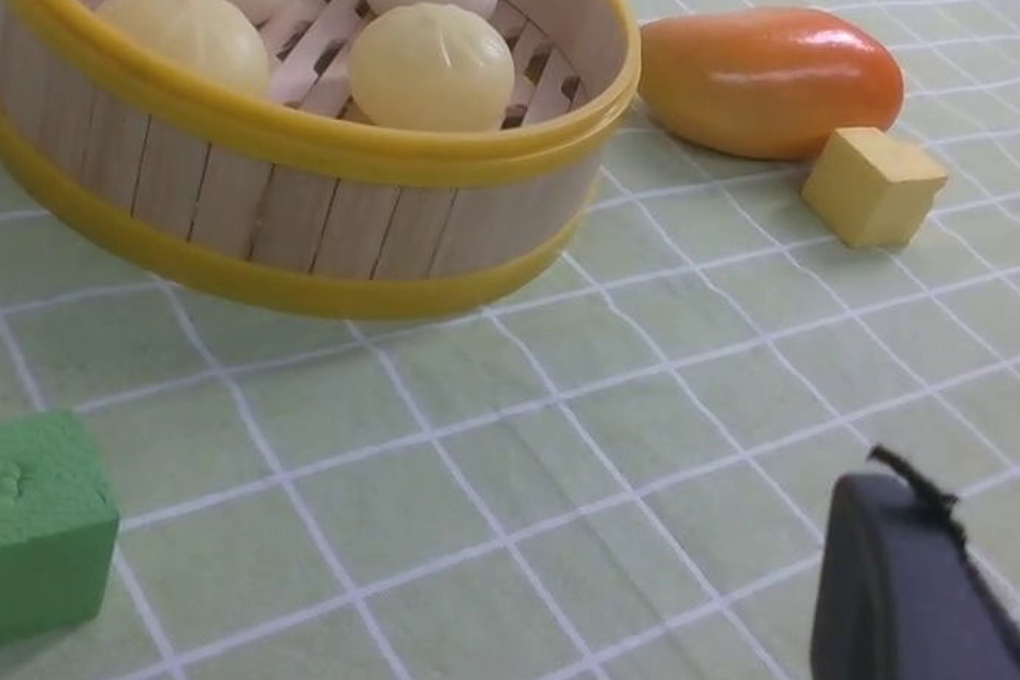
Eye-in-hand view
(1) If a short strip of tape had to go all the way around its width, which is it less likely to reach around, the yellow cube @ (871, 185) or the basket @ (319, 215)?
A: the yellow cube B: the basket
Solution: B
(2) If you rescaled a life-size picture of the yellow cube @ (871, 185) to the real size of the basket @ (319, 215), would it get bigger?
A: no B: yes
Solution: B
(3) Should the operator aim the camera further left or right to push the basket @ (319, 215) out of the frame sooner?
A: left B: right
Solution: B
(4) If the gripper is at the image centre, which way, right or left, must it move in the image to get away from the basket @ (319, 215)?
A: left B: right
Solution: B
